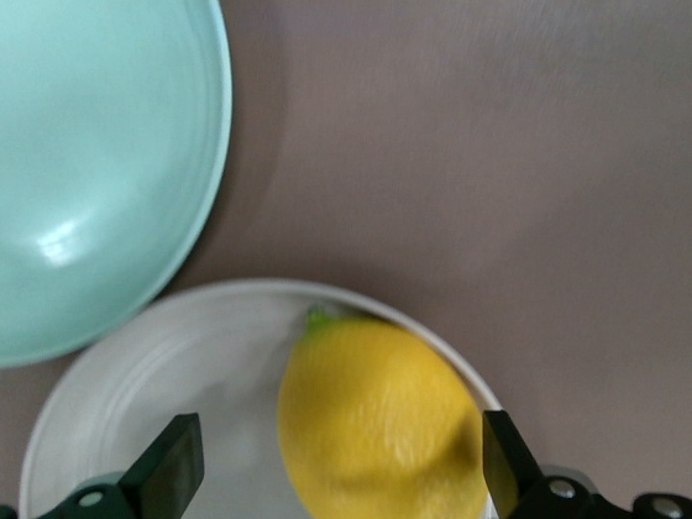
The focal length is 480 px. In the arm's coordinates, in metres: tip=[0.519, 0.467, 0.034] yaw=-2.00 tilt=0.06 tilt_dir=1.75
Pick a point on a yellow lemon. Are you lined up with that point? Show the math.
Yellow lemon: pixel (378, 429)
Where the gripper would land: (343, 419)
Error right in the image ≈ 0.013 m
Error up in the image ≈ 0.009 m, ignoring height (the point only appears below the landing spot because of the viewpoint)
Image right, in the arm's axes = (cos(yaw), sin(yaw)) = (cos(-2.00), sin(-2.00)) = (-0.416, -0.909)
Image up, in the arm's axes = (-sin(yaw), cos(yaw)) = (0.909, -0.416)
Move = error right × image right + error up × image up = 0.013 × (-0.416, -0.909) + 0.009 × (0.909, -0.416) = (0.003, -0.016) m
New position = tip + move = (0.519, 0.467) + (0.003, -0.016) = (0.522, 0.451) m
Distance to move = √(0.003² + (-0.016)²) = 0.016 m
Lined up (within 0.02 m)? 0.016 < 0.02, so yes
